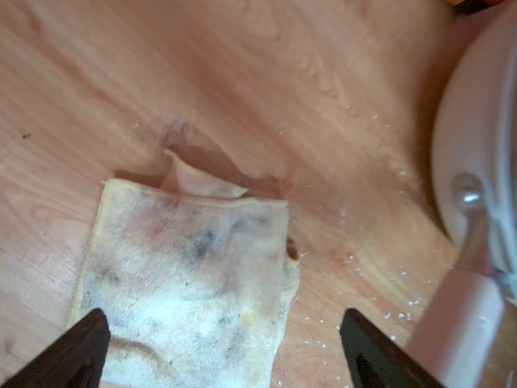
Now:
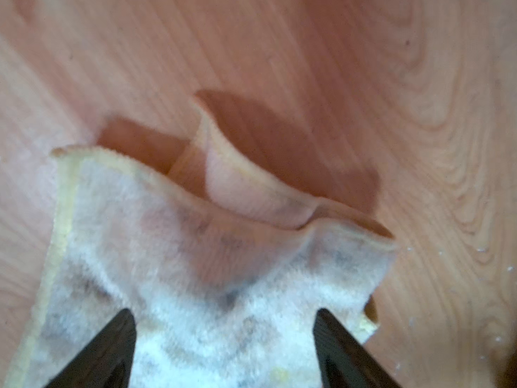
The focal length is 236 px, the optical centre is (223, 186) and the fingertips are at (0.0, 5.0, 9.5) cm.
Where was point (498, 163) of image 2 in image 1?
[324, 51]
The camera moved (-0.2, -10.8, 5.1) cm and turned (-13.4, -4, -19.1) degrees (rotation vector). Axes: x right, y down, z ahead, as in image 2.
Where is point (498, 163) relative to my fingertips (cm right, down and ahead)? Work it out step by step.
In image 1: (324, 51)
Lens distortion: small, but non-square pixels can throw off triangulation
Depth ≈ 12.4 cm
Right of the camera = (x − centre x) × depth / focal length = (498 − 223) × 12.4 / 236 = 14.4 cm
Down from the camera = (y − centre y) × depth / focal length = (163 − 186) × 12.4 / 236 = -1.2 cm
From the fingertips = (right, down, depth) − fingertips = (14.4, -1.2, 12.4) − (0.0, 5.0, 9.5) = (14.4, -6.2, 2.9) cm
If I closed now, would that point be between the fingertips? no
